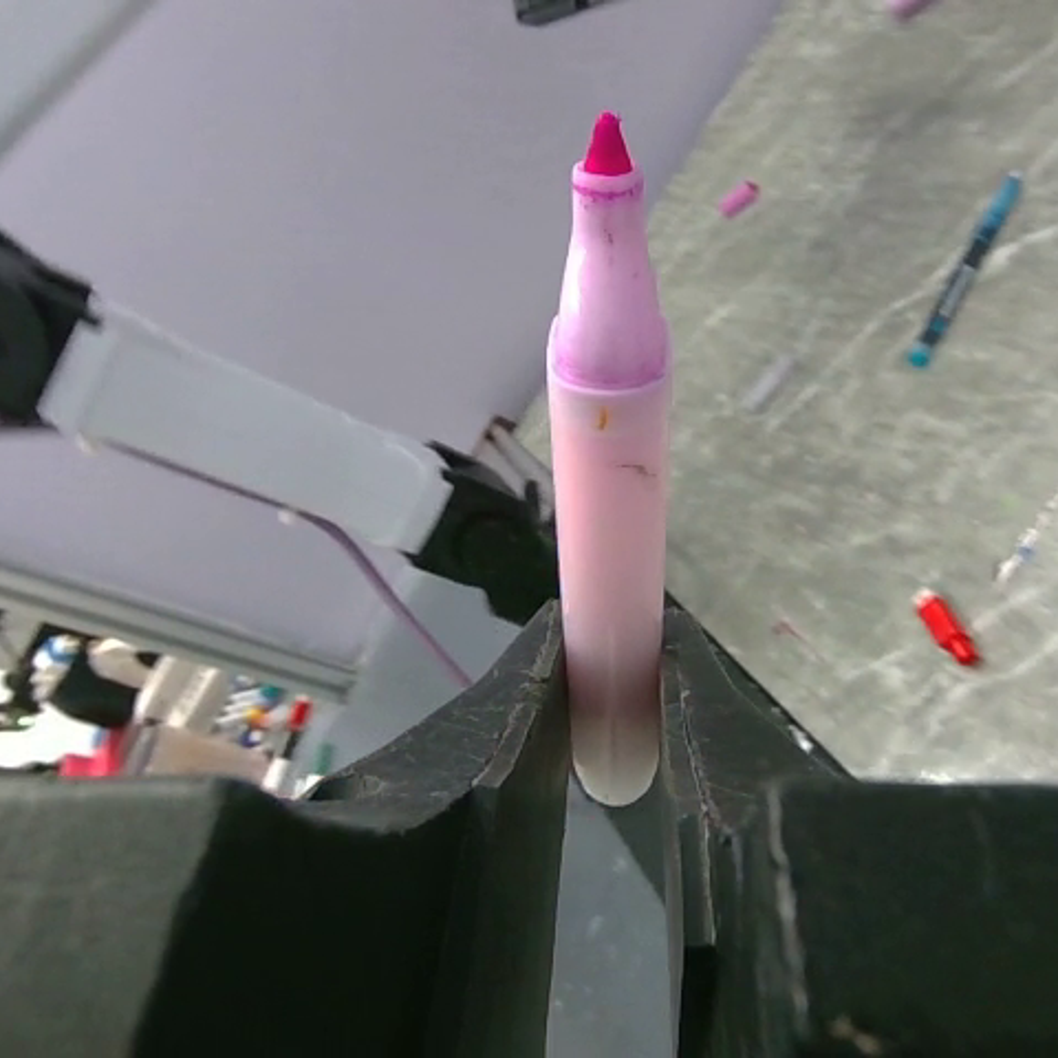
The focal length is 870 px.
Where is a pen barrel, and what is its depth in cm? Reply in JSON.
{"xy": [609, 430], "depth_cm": 9.8}
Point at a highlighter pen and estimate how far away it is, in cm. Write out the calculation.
Pixel: (609, 342)
Edge pixels: (554, 459), (666, 459)
Size in pixels = 666 − 554 = 112 px
True size ≈ 1.3 cm
Depth = focal length × true size ÷ size in pixels = 870 × 1.3 ÷ 112 = 10.1 cm
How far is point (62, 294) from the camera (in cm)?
37.6
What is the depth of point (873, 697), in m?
0.41
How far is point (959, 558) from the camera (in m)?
0.41
